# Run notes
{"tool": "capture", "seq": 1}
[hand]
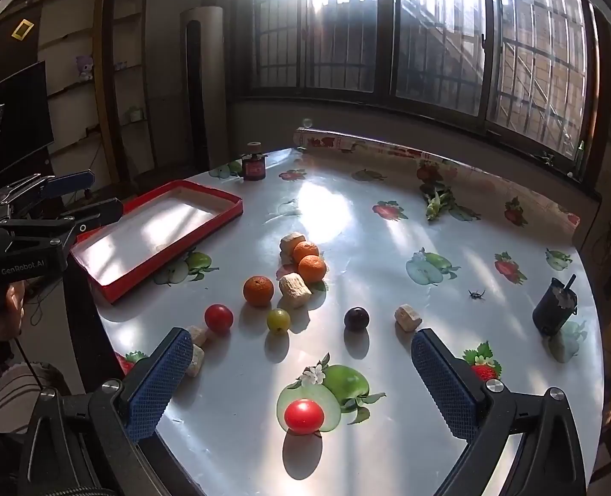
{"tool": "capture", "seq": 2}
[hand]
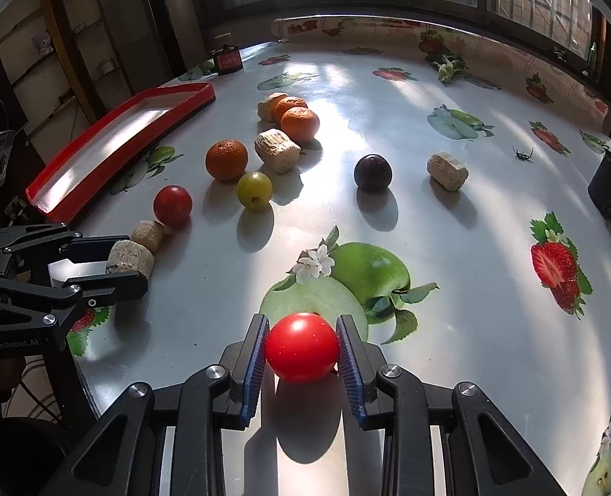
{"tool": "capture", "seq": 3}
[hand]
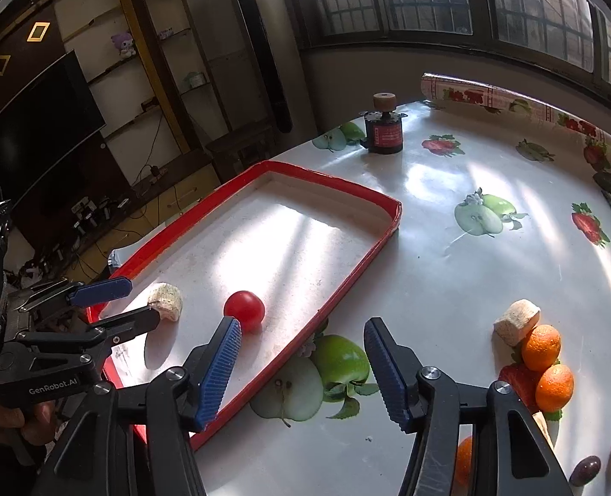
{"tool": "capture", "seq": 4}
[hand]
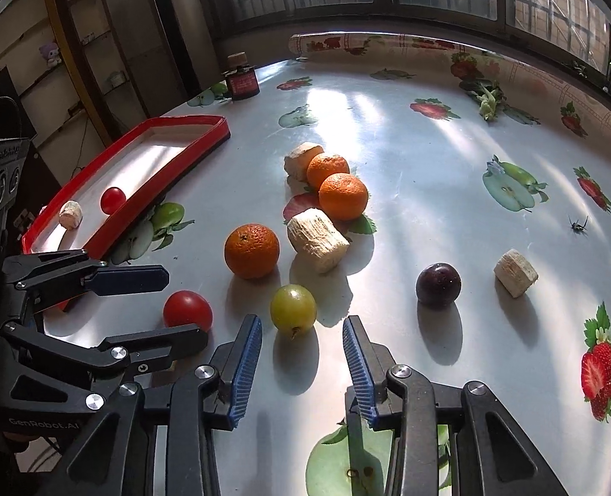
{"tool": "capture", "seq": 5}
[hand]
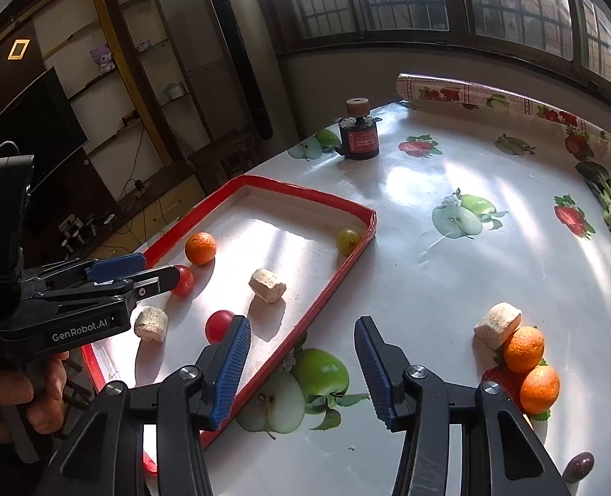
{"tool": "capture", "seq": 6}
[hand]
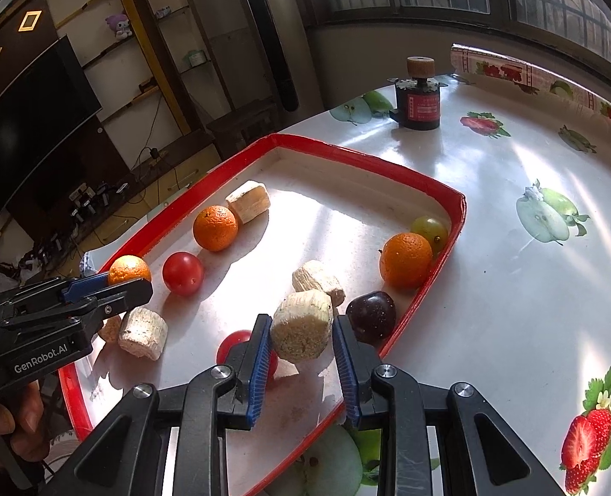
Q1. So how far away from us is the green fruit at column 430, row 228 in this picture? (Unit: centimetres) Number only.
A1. 15.5

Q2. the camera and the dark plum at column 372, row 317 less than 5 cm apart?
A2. no

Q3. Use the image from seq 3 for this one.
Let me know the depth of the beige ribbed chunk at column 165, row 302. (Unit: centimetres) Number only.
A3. 20.1

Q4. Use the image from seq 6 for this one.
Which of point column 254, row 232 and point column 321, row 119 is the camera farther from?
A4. point column 321, row 119

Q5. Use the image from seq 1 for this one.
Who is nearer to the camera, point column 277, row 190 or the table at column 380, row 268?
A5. table at column 380, row 268

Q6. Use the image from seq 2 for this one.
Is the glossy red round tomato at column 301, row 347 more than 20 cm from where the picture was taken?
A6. no

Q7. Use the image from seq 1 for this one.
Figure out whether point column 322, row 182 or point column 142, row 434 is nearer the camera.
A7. point column 142, row 434

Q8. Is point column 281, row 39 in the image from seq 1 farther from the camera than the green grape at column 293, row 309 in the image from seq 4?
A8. yes

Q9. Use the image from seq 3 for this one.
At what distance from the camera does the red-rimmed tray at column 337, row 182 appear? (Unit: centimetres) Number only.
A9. 28.8

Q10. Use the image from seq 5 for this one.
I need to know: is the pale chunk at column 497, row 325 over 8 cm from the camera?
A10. yes

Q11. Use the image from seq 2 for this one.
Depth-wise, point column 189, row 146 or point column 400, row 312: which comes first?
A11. point column 400, row 312

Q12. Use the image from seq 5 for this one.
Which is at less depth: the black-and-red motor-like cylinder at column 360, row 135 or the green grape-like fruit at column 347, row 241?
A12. green grape-like fruit

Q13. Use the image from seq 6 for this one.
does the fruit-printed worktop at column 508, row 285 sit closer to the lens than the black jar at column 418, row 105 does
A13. yes

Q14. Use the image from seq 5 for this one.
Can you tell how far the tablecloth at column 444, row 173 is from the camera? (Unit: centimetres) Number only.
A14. 31.6

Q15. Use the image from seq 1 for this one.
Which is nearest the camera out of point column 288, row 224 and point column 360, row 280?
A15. point column 360, row 280

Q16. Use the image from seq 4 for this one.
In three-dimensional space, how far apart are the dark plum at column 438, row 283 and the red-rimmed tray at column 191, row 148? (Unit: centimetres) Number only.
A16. 27.5

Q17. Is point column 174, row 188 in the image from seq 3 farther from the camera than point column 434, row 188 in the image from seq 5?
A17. yes

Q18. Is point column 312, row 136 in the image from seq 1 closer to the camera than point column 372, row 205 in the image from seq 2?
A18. no

